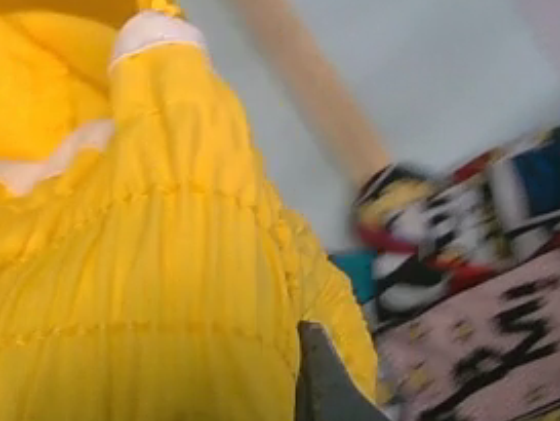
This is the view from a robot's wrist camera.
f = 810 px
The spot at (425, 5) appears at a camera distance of 26.8 in.
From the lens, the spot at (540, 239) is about 20.1 in away.
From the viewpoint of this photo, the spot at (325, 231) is 21.4 in away.
